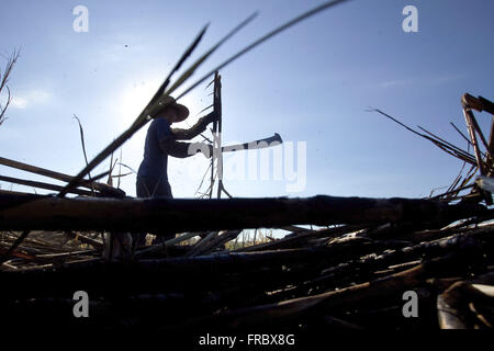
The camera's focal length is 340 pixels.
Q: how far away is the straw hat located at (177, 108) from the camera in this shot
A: ~4.06 m
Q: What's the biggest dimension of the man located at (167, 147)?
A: ~1.49 m
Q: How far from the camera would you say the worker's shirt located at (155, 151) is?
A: ~3.55 m
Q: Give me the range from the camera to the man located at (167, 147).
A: ~3.45 m
